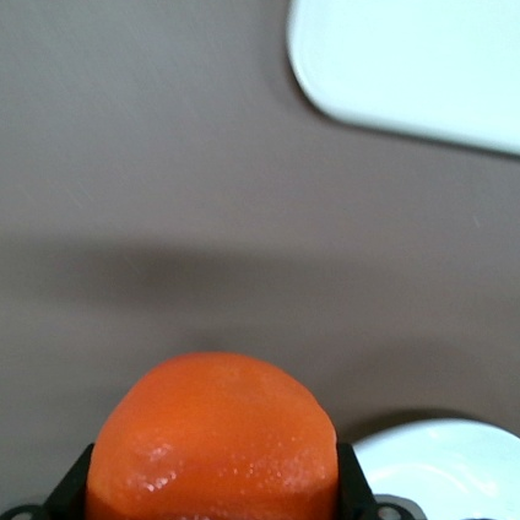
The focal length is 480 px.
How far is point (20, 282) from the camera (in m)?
0.232
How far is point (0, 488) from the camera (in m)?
0.255
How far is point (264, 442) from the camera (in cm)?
11.8
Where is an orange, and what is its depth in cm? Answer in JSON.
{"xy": [214, 464], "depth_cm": 11.4}
